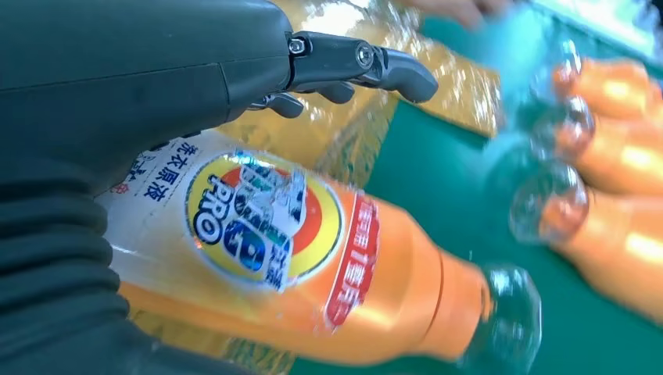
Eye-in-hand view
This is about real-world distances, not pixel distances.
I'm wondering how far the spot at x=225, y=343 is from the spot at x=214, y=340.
roughly 0.6 cm
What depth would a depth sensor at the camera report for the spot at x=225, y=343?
roughly 19.3 cm
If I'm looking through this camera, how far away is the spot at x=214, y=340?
roughly 19.2 cm
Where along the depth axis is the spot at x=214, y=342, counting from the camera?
roughly 19.2 cm
